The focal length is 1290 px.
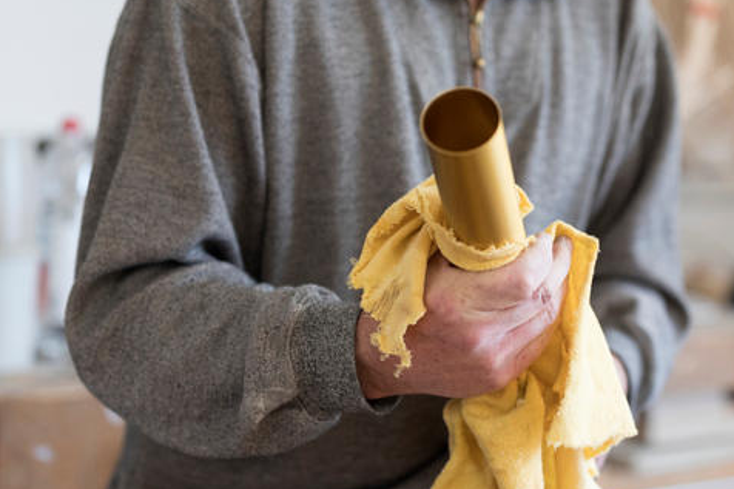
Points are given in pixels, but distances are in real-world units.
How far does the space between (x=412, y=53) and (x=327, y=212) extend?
148mm

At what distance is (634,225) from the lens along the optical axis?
1.18 meters

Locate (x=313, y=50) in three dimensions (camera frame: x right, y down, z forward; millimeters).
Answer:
(-40, -151, 1012)

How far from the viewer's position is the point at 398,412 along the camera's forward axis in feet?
3.43

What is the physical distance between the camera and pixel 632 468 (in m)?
2.19

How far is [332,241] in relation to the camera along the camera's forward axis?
1030 mm

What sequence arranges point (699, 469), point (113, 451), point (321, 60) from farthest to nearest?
point (699, 469)
point (113, 451)
point (321, 60)

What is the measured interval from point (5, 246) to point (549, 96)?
987 mm

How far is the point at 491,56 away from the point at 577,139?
11 centimetres

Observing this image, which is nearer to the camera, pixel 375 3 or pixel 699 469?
pixel 375 3

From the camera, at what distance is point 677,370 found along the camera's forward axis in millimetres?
2240

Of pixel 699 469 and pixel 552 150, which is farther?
pixel 699 469

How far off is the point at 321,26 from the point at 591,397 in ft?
1.27

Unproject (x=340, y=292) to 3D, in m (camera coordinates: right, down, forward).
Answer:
(-0.02, 0.04, 1.03)

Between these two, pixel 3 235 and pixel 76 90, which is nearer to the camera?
pixel 3 235

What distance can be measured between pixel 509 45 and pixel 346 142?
19cm

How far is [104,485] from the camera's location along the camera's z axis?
1708 millimetres

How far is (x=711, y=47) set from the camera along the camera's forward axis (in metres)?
2.43

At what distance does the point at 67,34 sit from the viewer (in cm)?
226

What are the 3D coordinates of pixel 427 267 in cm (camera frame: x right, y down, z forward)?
(4, 1, 75)

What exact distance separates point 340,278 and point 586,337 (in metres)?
0.29

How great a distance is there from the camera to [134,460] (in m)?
1.11

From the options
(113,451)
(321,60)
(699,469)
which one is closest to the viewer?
(321,60)
